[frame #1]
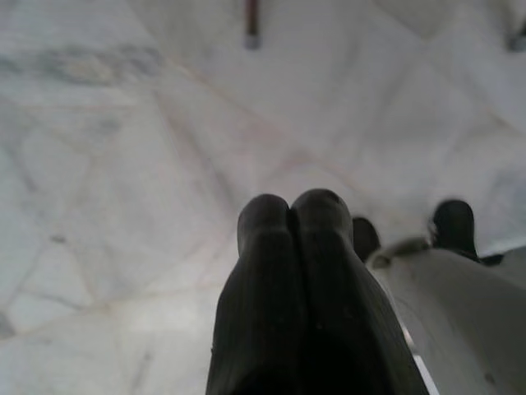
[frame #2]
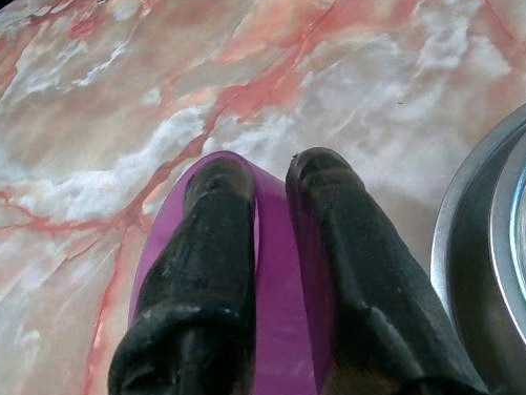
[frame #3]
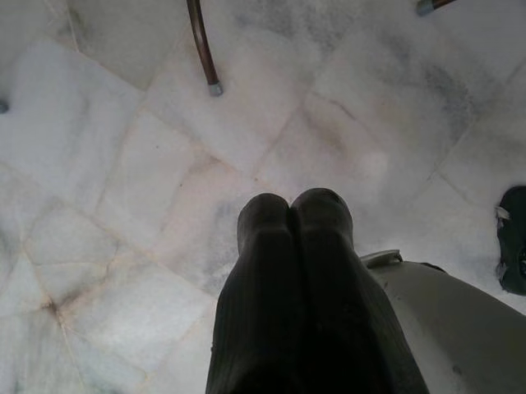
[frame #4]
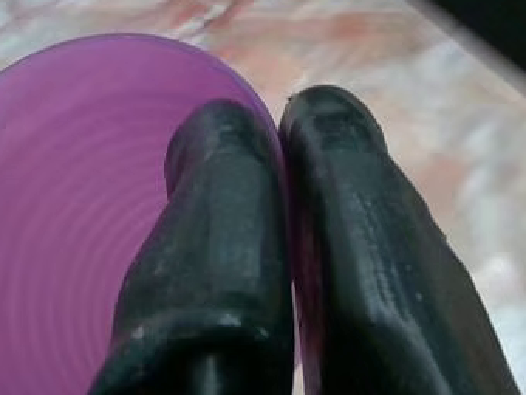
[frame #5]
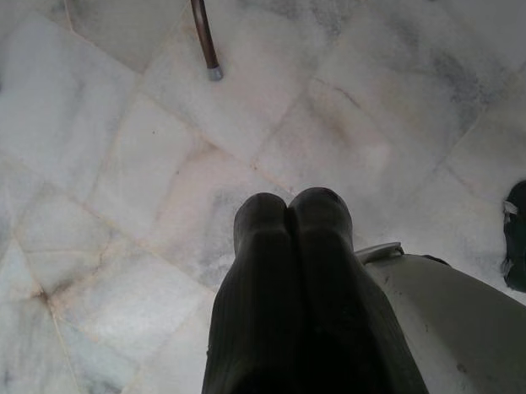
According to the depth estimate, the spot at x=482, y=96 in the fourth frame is 33.2 centimetres from the camera.
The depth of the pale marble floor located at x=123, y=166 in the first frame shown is 64.6 centimetres.
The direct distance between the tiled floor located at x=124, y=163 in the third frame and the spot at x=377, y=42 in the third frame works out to 53.2 centimetres.
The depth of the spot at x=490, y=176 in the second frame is 15.2 centimetres.
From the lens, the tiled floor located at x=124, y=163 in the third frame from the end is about 67.0 centimetres away.
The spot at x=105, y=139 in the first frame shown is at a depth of 64.9 centimetres.
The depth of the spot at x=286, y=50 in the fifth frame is 61.9 centimetres.
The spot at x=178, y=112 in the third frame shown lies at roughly 65.1 centimetres from the camera.
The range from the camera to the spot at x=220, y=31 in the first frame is 62.3 centimetres.
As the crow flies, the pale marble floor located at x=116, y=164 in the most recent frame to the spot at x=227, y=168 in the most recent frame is 22.0 centimetres.
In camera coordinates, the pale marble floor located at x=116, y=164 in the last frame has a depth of 66.7 centimetres.
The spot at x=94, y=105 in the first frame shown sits 65.1 centimetres from the camera.
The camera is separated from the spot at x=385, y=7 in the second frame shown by 29.2 centimetres.
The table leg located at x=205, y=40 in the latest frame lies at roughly 57.3 centimetres from the camera.
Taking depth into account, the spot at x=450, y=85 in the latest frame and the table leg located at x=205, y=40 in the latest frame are 42.3 centimetres apart.
